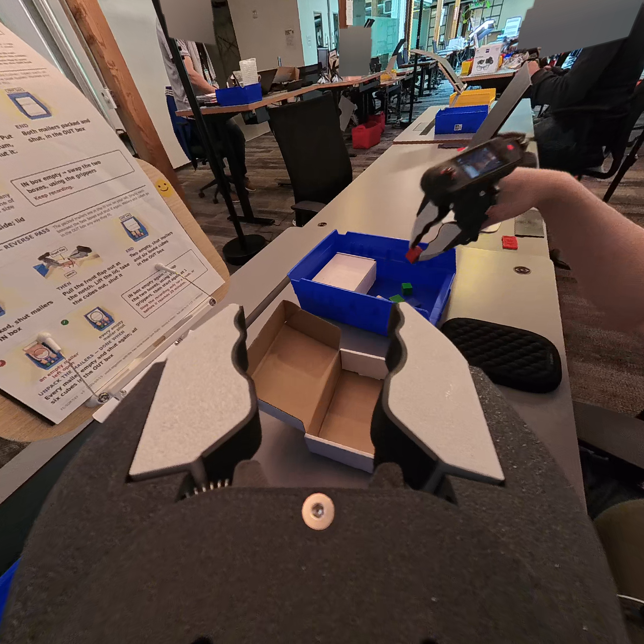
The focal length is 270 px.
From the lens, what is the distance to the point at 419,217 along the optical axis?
0.431 m

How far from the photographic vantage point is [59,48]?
118.33 inches

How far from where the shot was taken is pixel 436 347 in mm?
97

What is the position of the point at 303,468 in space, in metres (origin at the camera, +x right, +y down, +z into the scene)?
(-0.025, 0.203, 0.375)

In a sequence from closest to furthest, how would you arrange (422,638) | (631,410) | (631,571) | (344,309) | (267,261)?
(422,638) < (631,571) < (344,309) < (267,261) < (631,410)

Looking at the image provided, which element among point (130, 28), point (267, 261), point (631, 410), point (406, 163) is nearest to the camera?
point (267, 261)

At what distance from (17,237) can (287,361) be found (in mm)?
331

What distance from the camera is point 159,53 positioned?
13.115ft

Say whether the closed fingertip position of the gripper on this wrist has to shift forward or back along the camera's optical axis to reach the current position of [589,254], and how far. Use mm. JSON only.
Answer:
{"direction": "forward", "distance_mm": 213}

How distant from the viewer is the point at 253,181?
3783 mm

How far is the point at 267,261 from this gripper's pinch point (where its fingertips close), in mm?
690

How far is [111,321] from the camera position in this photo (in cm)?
34.6

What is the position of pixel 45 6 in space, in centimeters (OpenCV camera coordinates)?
(-284.6, -325.4, 278.4)

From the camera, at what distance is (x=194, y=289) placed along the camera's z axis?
0.429 metres

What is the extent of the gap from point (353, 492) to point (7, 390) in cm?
39.6

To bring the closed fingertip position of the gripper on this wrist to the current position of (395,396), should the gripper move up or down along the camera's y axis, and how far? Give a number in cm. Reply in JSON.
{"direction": "down", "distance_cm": 3.0}

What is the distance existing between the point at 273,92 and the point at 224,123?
770 mm

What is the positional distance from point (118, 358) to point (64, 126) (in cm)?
28.2

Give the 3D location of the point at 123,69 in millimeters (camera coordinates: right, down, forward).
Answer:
(-1563, -1988, 2128)

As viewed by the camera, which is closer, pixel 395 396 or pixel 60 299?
pixel 395 396

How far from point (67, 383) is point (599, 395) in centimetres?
167.8

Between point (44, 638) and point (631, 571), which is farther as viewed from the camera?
point (631, 571)

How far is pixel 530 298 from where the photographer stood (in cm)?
56.6

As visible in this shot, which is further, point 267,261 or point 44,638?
point 267,261

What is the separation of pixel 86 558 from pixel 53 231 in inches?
15.61

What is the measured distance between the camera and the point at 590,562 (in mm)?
47

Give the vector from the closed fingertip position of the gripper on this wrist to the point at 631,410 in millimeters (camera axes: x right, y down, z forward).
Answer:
(1225, 358, 923)
